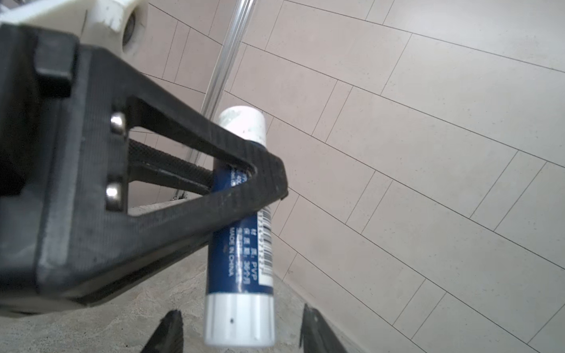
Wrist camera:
what is distance of the glue stick located at <240, 257> to the camera
[cm]
9.4 cm
From the camera, how far is the point at <238, 111>? [cm]
12.0 cm
Which one is closer to the lens, the point at <238, 331> or the point at <493, 101>, in this image?
The point at <238, 331>
What distance separates the glue stick located at <240, 257> from the point at <238, 111>? [cm]
6.0 cm
